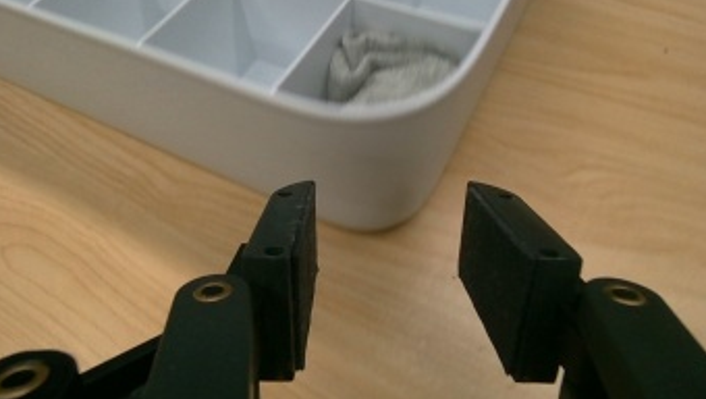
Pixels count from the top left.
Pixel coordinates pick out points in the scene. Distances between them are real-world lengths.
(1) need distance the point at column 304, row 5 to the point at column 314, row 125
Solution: 101 mm.
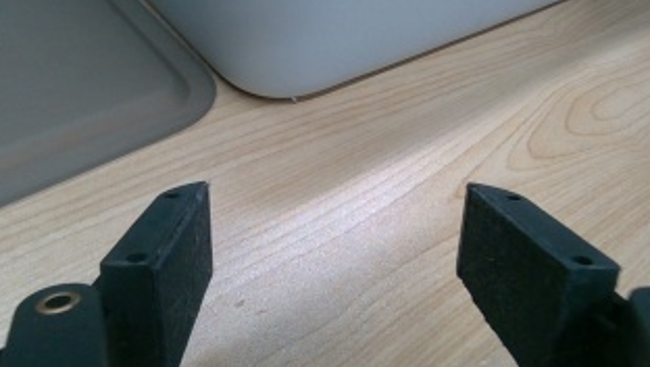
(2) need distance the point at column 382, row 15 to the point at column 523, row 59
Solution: 104 mm.
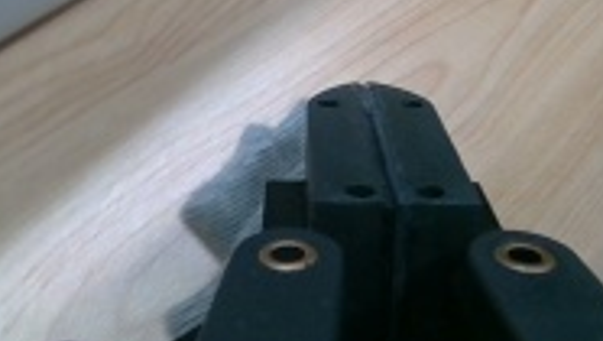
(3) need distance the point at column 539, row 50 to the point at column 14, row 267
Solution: 144 mm.
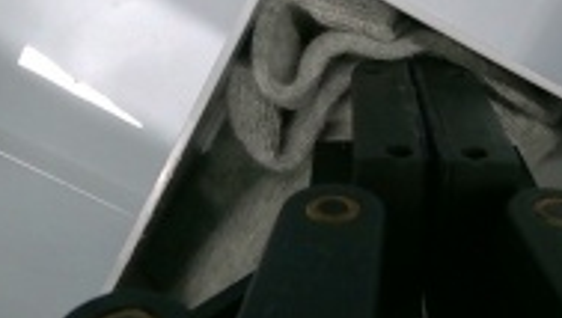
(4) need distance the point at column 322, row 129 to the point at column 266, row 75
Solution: 13 mm.
